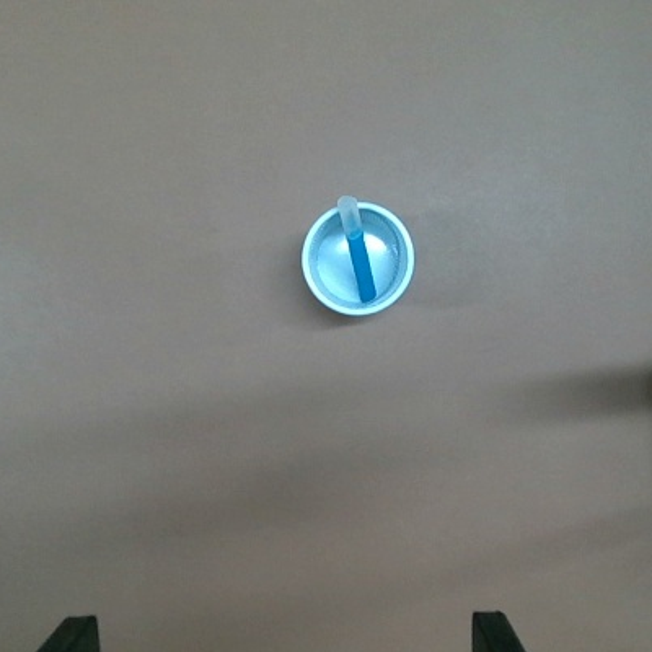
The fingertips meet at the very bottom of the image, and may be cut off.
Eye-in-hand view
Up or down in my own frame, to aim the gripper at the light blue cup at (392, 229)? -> Up.
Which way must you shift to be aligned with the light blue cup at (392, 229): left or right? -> Right.
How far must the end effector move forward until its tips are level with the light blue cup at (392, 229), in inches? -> 15.2 inches.
